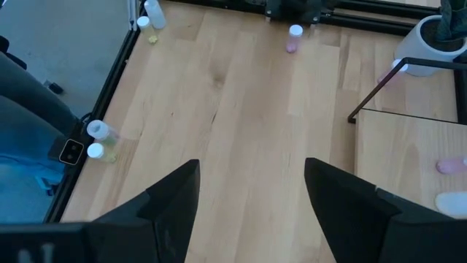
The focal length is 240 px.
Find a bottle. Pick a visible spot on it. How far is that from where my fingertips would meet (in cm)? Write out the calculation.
Where the fingertips would meet: pixel (253, 170), depth ≈ 10.9 cm
Bottle: pixel (147, 28), depth ≈ 52.8 cm
Forward = object depth - fingertip depth = 52.8 - 10.9 = 41.9 cm
Right of the fingertips ≈ -19.9 cm
Down from the fingertips ≈ -24.6 cm
Distance = √(forward² + right² + down²) = √(41.9² + (-19.9)² + (-24.6)²) = 52.5 cm
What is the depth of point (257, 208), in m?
0.432
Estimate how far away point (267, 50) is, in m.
0.544
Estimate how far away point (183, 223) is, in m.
0.079
